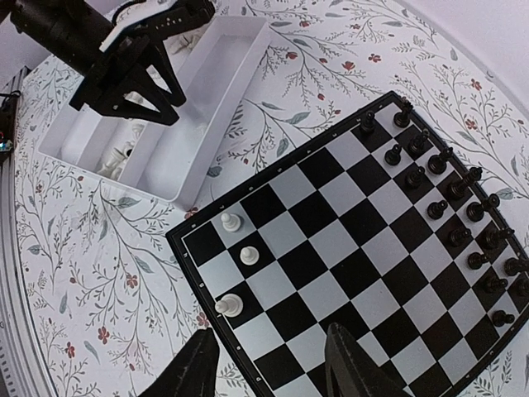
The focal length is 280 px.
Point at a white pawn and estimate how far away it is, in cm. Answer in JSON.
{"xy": [228, 306], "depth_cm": 21.2}
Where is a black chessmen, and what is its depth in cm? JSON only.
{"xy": [476, 210], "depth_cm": 20.8}
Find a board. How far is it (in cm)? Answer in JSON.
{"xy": [355, 255], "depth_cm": 22.4}
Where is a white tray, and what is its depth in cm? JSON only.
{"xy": [169, 161], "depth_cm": 30.0}
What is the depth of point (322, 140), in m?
0.265
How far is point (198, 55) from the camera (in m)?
0.335
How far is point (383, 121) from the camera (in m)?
0.262
